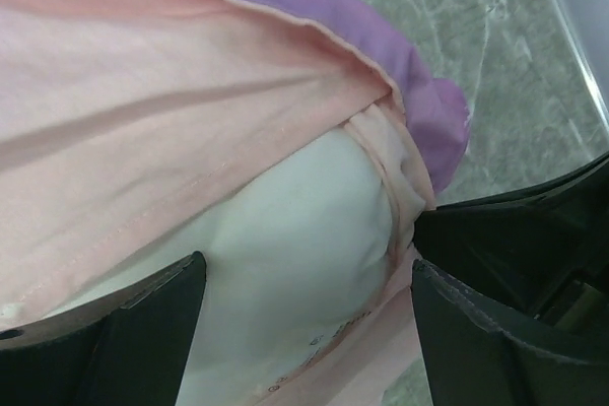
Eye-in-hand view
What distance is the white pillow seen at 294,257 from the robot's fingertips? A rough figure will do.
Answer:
1 centimeter
